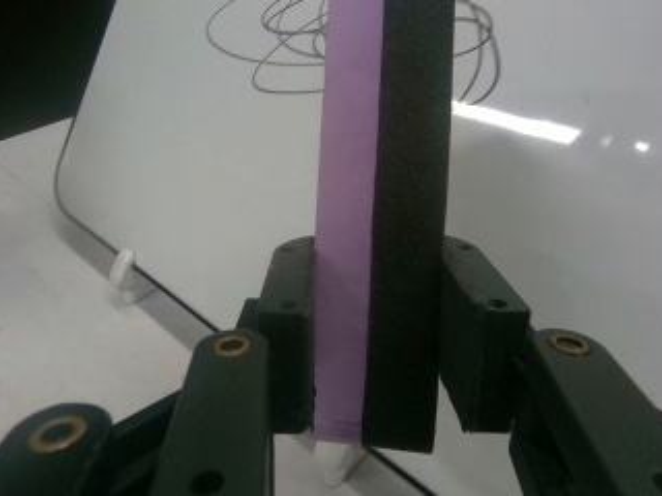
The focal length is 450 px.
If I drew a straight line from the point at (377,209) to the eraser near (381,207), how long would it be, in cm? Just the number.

0.1

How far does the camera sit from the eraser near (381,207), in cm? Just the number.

9.4

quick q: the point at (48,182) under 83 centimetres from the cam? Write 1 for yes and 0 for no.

1

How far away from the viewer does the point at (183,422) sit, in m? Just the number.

0.054

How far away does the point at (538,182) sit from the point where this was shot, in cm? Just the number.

15.5

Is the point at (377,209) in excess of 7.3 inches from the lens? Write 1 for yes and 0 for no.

0

